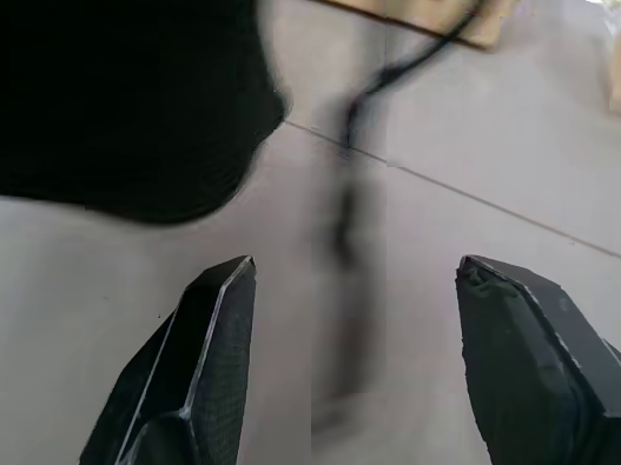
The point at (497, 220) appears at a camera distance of 17.9 cm.
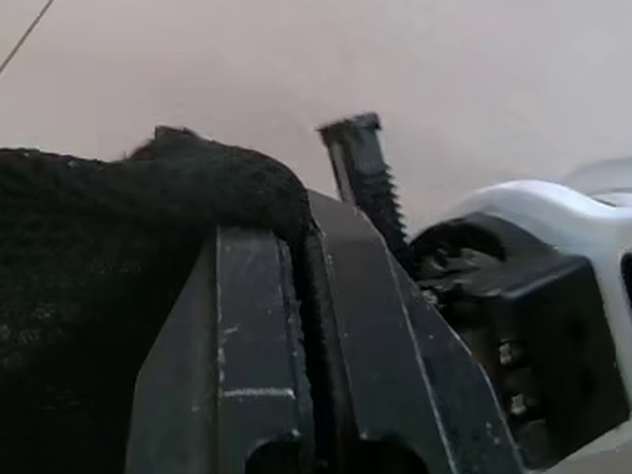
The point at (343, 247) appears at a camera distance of 7.9 cm.
